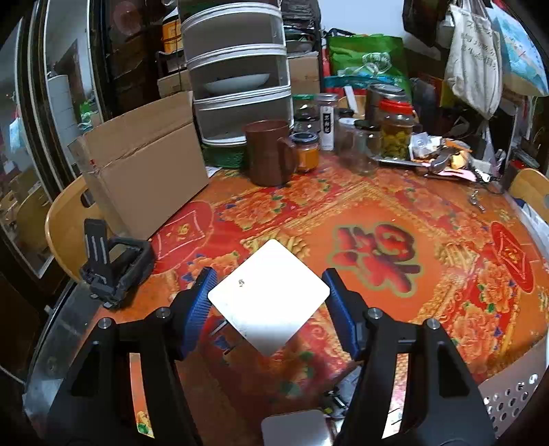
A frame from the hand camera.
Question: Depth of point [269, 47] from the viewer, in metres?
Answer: 0.332 metres

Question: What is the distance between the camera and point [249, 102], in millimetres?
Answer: 391 millimetres

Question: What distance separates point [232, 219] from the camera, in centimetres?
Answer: 34.0 centimetres

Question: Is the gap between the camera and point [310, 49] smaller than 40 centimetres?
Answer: Nope

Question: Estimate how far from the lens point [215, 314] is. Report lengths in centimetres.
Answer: 21.2 centimetres

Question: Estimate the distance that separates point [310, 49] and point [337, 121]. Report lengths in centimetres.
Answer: 48.1 centimetres

